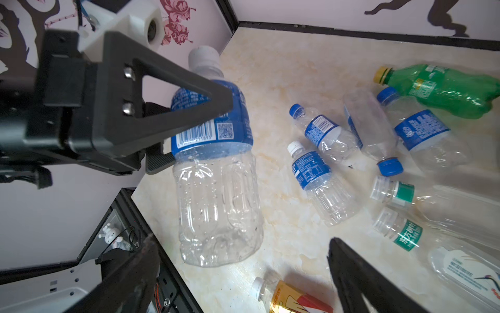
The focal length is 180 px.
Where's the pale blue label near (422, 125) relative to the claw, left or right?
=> right
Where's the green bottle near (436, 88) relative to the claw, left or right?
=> right
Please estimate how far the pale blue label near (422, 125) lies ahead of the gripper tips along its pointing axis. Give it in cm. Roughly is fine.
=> 19 cm
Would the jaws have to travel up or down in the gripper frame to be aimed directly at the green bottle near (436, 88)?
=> up
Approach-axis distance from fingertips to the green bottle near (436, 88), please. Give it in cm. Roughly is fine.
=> 23 cm
